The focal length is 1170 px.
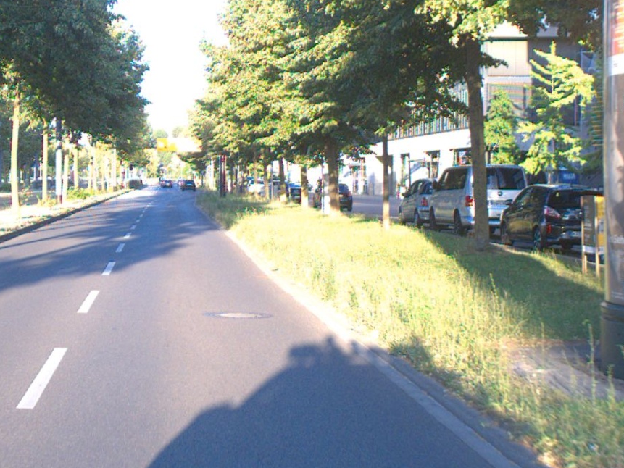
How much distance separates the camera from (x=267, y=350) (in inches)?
428

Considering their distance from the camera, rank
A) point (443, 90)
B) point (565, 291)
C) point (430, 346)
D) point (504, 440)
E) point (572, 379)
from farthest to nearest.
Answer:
1. point (443, 90)
2. point (565, 291)
3. point (430, 346)
4. point (572, 379)
5. point (504, 440)

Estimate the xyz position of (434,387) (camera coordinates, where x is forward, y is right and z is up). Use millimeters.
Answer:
(9077, 912, -1103)

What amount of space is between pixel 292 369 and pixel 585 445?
376 centimetres

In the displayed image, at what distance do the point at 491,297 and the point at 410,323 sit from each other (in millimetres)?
3846

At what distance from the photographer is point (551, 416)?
7417mm

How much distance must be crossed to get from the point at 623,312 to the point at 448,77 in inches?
635

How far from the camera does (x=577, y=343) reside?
1130 cm

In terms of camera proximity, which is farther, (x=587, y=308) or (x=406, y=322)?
(x=587, y=308)

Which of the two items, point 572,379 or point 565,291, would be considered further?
point 565,291

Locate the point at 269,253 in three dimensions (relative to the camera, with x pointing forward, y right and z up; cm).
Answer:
(2424, -88, -40)

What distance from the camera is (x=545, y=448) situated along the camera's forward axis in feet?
22.6

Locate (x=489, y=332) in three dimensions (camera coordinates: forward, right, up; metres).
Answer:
(11.04, 1.61, -0.86)

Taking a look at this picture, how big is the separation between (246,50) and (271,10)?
144 inches

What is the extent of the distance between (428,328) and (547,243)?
49.4ft

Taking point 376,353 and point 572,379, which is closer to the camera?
point 572,379

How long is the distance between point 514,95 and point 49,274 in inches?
2271

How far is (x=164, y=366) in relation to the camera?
9.73 metres

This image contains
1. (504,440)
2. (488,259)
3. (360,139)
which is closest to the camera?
(504,440)

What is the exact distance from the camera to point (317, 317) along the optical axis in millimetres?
13946

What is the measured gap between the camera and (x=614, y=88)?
9.55 metres

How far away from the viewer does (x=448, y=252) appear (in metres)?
24.4

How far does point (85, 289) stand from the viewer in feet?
55.0
